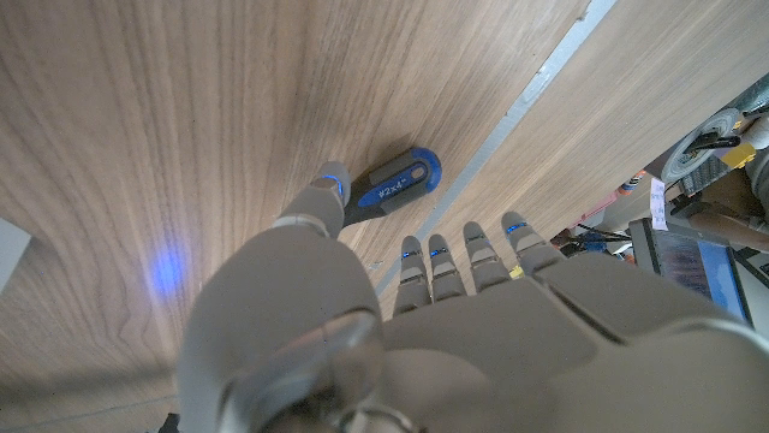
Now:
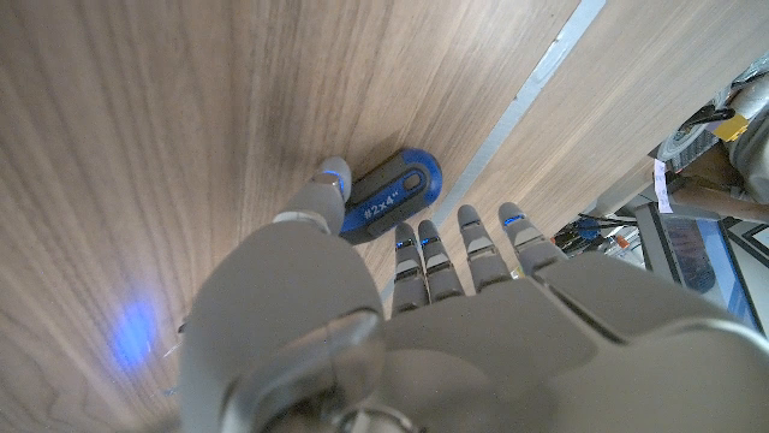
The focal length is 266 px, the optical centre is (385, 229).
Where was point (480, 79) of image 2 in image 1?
[476, 98]
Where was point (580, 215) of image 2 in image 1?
[584, 227]
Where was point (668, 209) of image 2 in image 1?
[663, 227]
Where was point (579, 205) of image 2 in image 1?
[573, 213]
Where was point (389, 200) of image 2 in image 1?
[399, 184]
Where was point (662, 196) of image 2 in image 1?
[658, 214]
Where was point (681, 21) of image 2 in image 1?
[652, 60]
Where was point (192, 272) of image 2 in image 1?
[245, 228]
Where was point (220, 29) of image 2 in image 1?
[296, 57]
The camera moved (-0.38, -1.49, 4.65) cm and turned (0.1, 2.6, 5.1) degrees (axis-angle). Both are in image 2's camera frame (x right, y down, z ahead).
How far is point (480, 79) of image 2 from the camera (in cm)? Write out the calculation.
Same point in image 1: (476, 98)
Lens distortion: small, but non-square pixels can throw off triangulation
Estimated depth ≈ 14.9 cm
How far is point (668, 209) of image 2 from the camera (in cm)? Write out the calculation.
Same point in image 1: (663, 227)
Lens distortion: small
Without the rotation = (663, 227) rotated by (-0.1, -2.6, -5.1) degrees = (638, 204)
Disparity in x = 638 − 668 = -30 px
Pixels from centre = 638 − 385 = 253 px
Depth = (focal length × move right − pixels from centre × move ahead) ÷ disparity = (266 × (-0.38) − 253 × 4.65) ÷ (-30) = (-101.08 − 1176.45) ÷ (-30) = -1277.53 ÷ (-30) = 42.6 cm
